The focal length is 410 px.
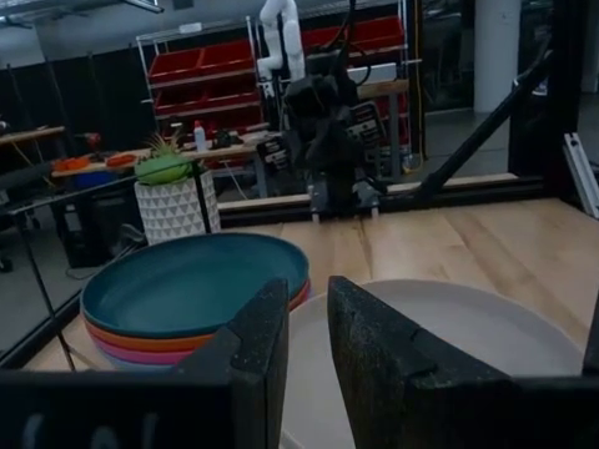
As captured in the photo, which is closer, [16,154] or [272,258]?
[272,258]

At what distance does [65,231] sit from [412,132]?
369.9cm

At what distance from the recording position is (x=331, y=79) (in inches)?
22.85

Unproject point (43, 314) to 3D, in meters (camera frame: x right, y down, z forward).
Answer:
(-1.641, 0.578, 2.474)

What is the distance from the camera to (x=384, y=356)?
67 mm

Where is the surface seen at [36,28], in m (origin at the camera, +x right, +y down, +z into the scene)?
(-2.999, -2.246, 4.431)

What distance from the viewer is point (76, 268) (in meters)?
3.131

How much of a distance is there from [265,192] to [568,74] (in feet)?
9.446

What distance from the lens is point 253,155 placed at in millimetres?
3100

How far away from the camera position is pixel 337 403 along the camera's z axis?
0.280 meters

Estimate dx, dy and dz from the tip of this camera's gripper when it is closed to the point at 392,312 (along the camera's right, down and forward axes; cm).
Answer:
(1.5, -0.2, -2.7)

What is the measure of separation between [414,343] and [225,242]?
0.380m

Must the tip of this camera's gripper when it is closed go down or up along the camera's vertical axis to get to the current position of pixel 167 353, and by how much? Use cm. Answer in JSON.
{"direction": "down", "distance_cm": 7.3}

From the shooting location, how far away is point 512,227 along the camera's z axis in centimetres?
63.2

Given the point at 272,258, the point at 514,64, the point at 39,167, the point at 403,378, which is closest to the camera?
the point at 403,378

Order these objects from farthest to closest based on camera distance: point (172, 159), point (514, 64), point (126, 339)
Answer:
1. point (514, 64)
2. point (172, 159)
3. point (126, 339)

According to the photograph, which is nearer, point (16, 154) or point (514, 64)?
point (16, 154)

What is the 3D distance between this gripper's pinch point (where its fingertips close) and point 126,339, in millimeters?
230

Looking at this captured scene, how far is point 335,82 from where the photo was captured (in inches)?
23.37

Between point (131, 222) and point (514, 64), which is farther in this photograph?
point (514, 64)

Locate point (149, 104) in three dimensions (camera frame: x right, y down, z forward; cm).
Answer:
(-170.2, -136.1, 447.9)

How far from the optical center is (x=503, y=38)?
4960mm

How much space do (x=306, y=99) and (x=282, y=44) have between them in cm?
235.9

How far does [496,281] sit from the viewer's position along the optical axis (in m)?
0.486

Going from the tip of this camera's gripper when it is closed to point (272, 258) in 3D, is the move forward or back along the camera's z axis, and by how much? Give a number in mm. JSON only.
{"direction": "forward", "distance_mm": 310}

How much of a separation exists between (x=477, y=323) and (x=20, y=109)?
201.74 inches

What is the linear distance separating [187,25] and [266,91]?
2.391m
